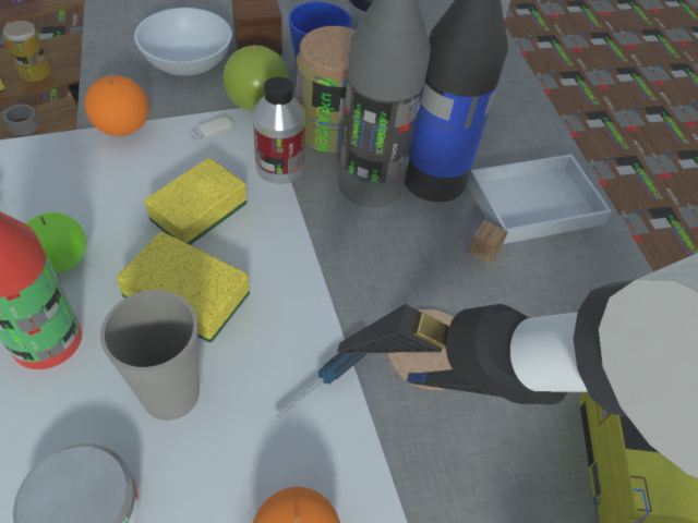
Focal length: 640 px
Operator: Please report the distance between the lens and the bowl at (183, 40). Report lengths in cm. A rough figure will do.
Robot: 88
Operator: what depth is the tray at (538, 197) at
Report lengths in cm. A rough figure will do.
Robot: 75
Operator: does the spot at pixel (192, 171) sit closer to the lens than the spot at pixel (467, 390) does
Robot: No.
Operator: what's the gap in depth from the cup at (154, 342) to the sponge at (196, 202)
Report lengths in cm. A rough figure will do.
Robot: 12
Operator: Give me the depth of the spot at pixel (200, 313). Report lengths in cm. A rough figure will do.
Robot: 59
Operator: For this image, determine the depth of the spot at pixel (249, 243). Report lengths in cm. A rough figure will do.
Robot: 68
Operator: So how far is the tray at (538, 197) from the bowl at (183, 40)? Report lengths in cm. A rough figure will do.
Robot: 52
